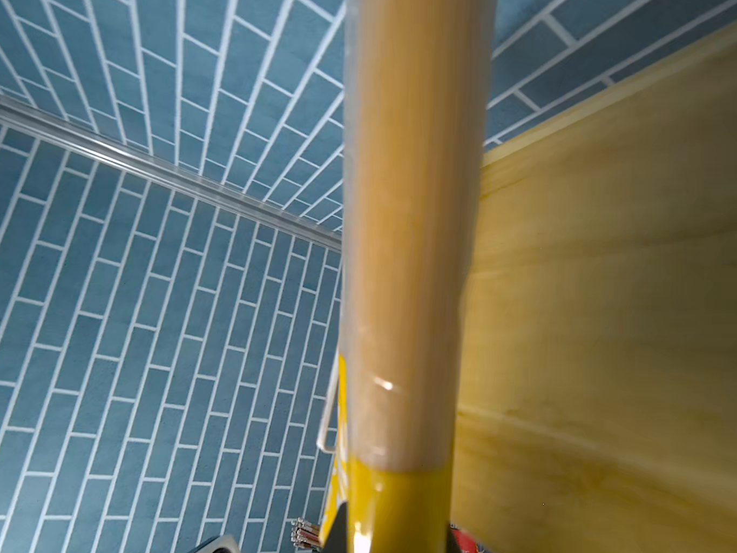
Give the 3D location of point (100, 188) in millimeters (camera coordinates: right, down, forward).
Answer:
(-471, -142, 683)

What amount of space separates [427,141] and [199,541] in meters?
0.86

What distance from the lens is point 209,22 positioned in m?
0.38

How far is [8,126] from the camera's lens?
0.63 metres

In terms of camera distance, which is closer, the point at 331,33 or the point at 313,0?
the point at 313,0

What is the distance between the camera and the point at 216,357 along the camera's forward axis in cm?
73.4

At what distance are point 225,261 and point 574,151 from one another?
0.70 m

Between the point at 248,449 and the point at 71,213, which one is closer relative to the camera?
the point at 71,213

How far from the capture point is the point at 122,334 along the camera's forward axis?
0.67m

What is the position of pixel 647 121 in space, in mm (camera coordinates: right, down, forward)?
(116, -60, 153)

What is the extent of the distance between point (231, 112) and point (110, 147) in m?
0.31

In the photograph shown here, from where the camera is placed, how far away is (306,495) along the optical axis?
2.572 ft

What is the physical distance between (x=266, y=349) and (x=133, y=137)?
0.42 metres

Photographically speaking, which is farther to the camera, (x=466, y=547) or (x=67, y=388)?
(x=67, y=388)

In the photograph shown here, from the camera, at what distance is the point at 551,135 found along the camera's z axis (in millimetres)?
195

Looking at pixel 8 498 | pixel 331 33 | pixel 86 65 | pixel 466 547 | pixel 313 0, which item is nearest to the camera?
pixel 313 0

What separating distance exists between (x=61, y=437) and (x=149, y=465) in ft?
0.46

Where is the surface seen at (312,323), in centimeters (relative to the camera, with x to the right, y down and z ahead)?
(-12.6, 10.6, 83.7)

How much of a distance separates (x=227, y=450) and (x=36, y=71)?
633 millimetres

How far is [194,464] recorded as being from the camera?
2.265 ft

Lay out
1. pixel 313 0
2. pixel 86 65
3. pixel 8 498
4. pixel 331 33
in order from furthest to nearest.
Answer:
pixel 8 498 > pixel 86 65 > pixel 331 33 > pixel 313 0

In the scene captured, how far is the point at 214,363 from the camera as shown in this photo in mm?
730

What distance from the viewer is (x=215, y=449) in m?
0.71
